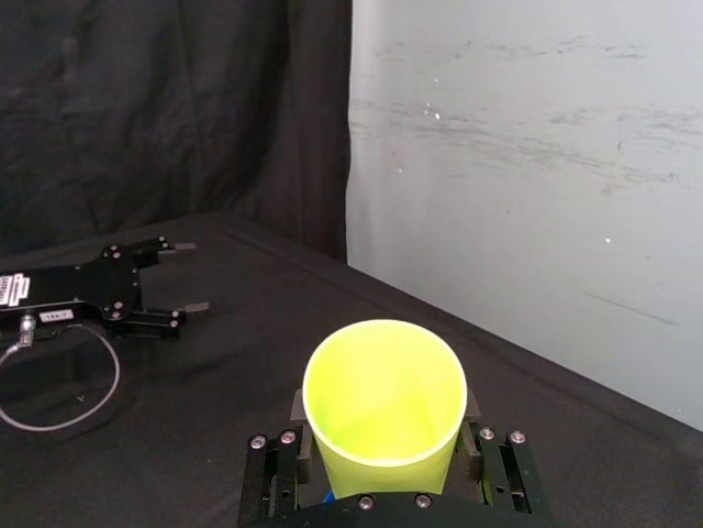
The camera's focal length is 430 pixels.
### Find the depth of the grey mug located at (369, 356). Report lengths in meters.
Grey mug not found.

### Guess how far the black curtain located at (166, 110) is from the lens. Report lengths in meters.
0.711

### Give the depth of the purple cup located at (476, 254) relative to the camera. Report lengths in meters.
Not found.

